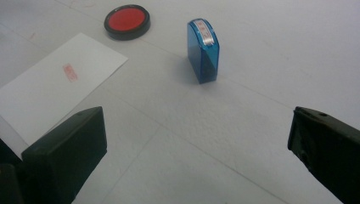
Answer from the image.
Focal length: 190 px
[request] From the camera, how far is the stamp seen at (204, 51), in cm?
[reply] From where the picture was taken, the stamp seen at (204, 51) is about 18.1 centimeters away.
[request] How far off is the point at (150, 78) from whoever took this picture, in cm?
[reply] The point at (150, 78) has a depth from the camera of 23.0 centimeters.
[request] Which one is deeper in the image, the point at (165, 40) or the point at (271, 87)?
[reply] Comparing the point at (271, 87) with the point at (165, 40), the object at greater depth is the point at (165, 40).
